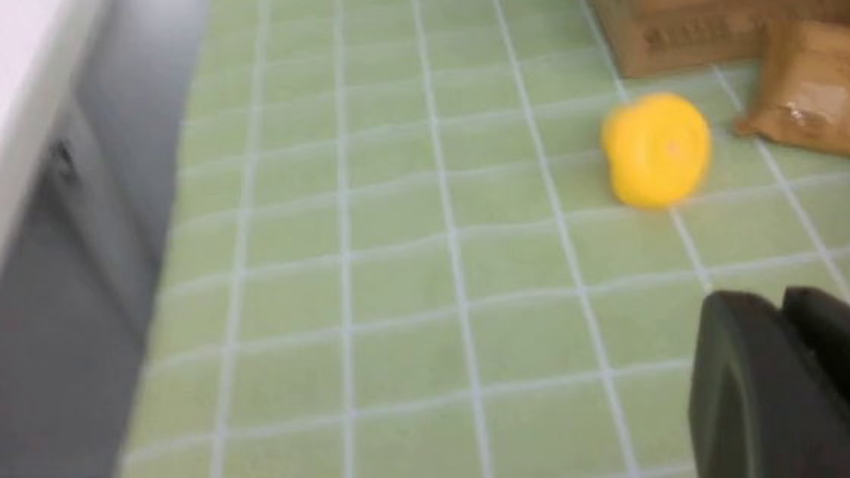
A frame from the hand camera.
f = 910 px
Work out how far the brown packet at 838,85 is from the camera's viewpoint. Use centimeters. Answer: 38.5 centimeters.
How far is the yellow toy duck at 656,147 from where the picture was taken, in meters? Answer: 0.371 meters.
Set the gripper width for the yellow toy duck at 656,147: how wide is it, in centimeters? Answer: 4.3 centimeters.
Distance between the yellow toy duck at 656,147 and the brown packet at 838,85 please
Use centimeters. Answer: 8.4 centimeters.
